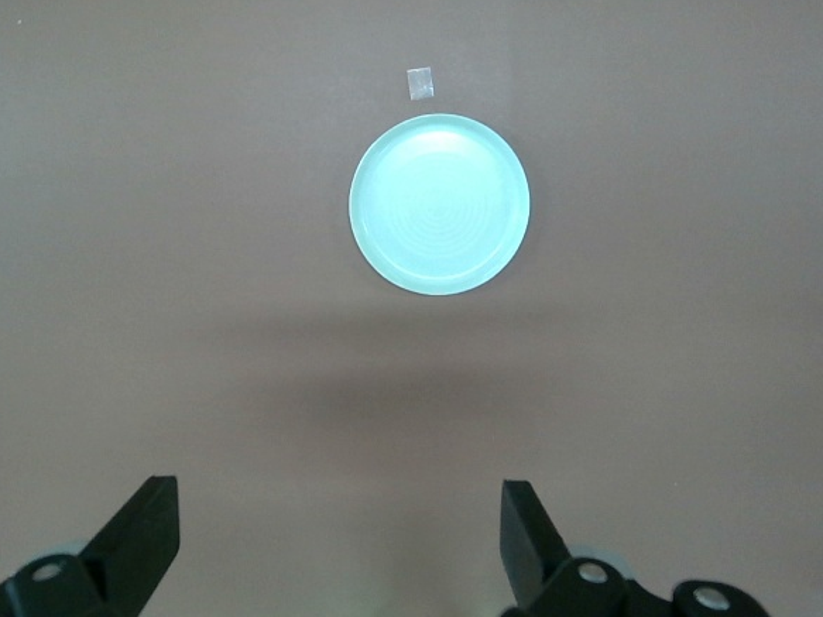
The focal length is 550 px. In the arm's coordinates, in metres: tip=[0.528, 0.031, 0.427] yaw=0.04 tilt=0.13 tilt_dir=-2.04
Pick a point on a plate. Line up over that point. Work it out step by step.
Plate: at (438, 194)
Where the gripper would land: (390, 265)
Gap right in the picture ≈ 0.049 m
Gap up in the picture ≈ 0.072 m
Picture right, in the arm's axes = (cos(yaw), sin(yaw)) = (cos(0.04), sin(0.04)) = (0.999, 0.040)
Picture up, in the arm's axes = (-sin(yaw), cos(yaw)) = (-0.040, 0.999)
Move = gap right × picture right + gap up × picture up = 0.049 × (0.999, 0.040) + 0.072 × (-0.040, 0.999) = (0.046, 0.074) m
Target = tip + move = (0.528, 0.031) + (0.046, 0.074) = (0.574, 0.105) m
Distance to move = √(0.046² + 0.074²) = 0.087 m
Already lined up (within 0.02 m)? 0.087 ≥ 0.02, so no
